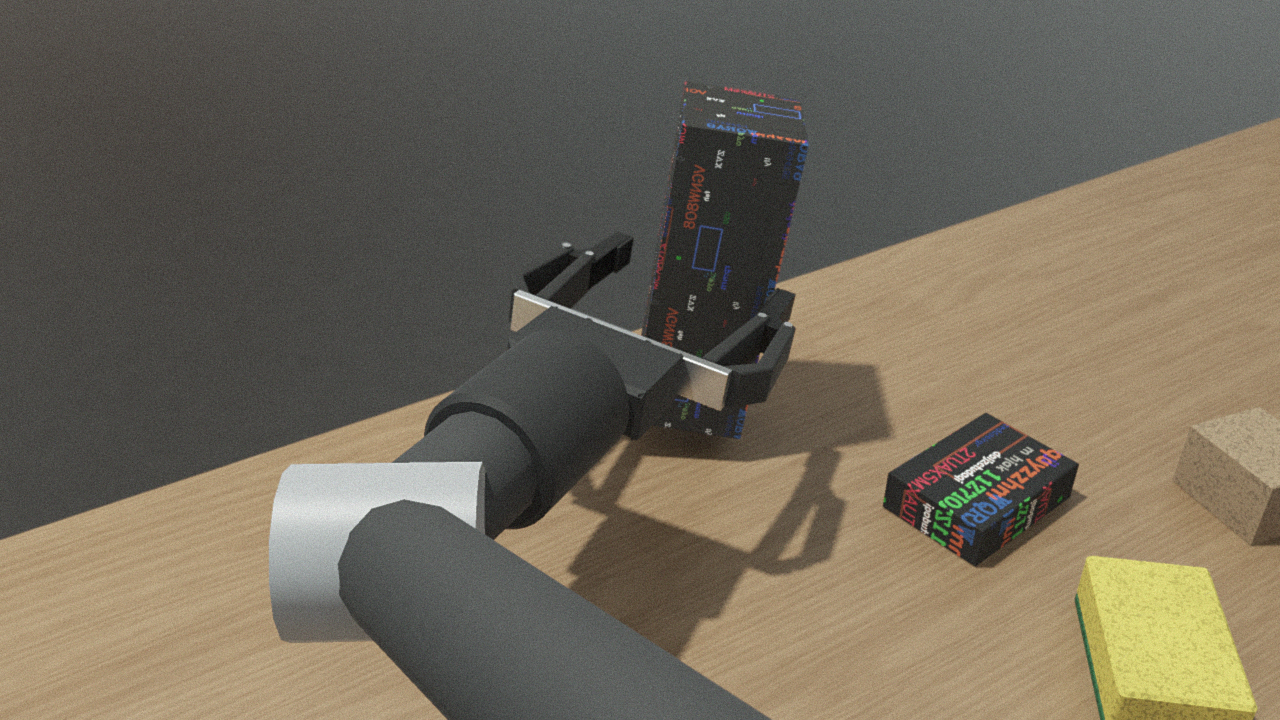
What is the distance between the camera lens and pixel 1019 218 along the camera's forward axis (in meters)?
1.048

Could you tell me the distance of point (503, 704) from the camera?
0.311 m

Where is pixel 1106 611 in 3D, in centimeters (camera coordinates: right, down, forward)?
(23.4, 12.6, 61.6)

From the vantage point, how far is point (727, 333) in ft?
2.346

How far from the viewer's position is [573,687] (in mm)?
293

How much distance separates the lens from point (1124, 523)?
2.368 ft

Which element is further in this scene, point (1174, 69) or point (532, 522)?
point (1174, 69)

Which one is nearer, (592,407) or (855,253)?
(592,407)

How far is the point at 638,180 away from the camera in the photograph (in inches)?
123.74

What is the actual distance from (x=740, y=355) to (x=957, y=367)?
0.272 m

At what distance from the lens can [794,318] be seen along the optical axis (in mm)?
906

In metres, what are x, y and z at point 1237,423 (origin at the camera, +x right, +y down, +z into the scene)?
(0.357, 0.038, 0.733)

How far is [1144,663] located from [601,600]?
0.273m

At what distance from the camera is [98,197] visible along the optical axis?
3.006 metres

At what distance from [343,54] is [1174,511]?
11.588 ft

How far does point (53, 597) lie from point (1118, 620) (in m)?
0.553

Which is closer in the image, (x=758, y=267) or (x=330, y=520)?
(x=330, y=520)
